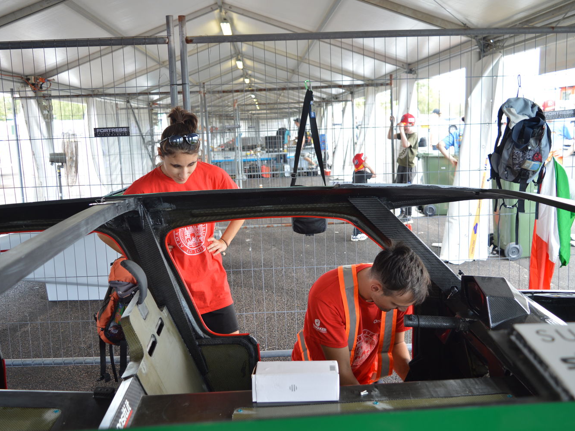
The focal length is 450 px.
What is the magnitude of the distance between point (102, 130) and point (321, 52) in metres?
5.79

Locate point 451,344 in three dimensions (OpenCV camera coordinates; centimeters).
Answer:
(67, 53, 185)

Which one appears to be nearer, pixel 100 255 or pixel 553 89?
pixel 100 255

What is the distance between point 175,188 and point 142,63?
7029 millimetres

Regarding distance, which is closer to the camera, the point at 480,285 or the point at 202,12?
the point at 480,285

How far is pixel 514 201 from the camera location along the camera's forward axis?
215 inches

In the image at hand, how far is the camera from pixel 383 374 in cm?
237

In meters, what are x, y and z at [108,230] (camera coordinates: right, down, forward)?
(-0.72, 0.06, 1.81)

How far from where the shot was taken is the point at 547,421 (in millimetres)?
548

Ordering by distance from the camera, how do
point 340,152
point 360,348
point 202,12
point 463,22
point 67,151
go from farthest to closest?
point 340,152
point 202,12
point 67,151
point 463,22
point 360,348

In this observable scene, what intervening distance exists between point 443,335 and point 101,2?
6102 millimetres

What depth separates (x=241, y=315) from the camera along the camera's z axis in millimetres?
4827

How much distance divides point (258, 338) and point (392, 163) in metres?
2.95

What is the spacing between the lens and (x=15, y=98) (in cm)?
524

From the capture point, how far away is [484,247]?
5.86 metres

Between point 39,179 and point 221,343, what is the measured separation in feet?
18.1

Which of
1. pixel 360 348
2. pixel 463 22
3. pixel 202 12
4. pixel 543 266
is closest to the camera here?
pixel 360 348

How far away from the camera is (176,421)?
3.84 feet

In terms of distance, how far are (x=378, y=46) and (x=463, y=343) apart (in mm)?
5564

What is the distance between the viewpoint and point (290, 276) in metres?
5.94

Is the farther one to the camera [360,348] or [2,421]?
[360,348]

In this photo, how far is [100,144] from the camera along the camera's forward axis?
7.56 m

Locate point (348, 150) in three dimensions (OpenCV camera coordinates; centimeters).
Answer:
(163, -173, 1199)
